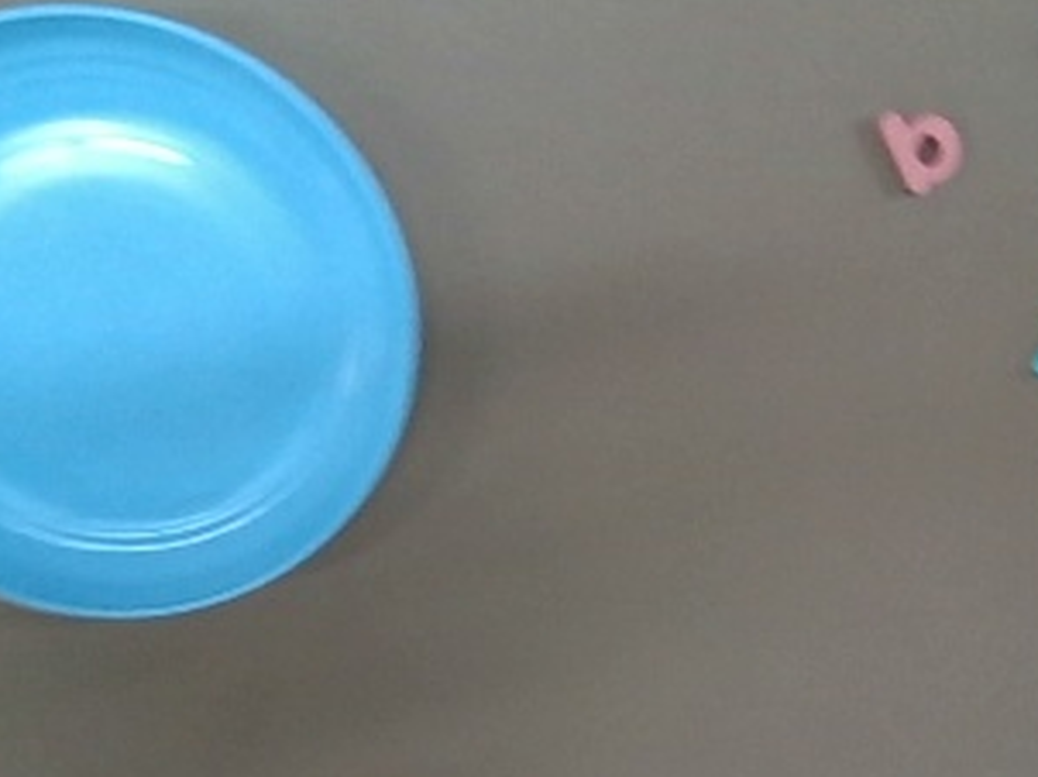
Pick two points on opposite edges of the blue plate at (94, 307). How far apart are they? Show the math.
Physical size ≈ 19.7 cm
Edge pixels: (89, 8), (89, 617)
Size in the image = 617 - 8 = 609 px
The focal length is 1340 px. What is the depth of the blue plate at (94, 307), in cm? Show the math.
Distance from the camera = focal length · physical size / size in the image = 1340 · 19.7 / 609 = 43.3 cm
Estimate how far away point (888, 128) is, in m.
0.492
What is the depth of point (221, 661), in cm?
50.3
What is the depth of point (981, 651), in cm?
58.6
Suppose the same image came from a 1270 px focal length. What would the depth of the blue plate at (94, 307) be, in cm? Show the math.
Distance from the camera = focal length · physical size / size in the image = 1270 · 19.7 / 609 = 41.1 cm
